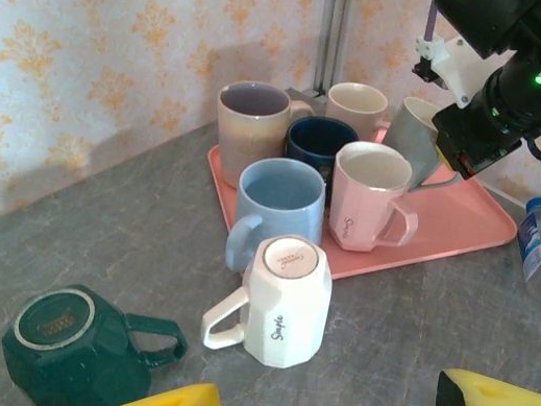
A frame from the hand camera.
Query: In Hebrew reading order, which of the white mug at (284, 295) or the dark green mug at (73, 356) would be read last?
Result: the dark green mug
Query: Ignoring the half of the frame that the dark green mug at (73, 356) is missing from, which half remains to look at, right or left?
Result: left
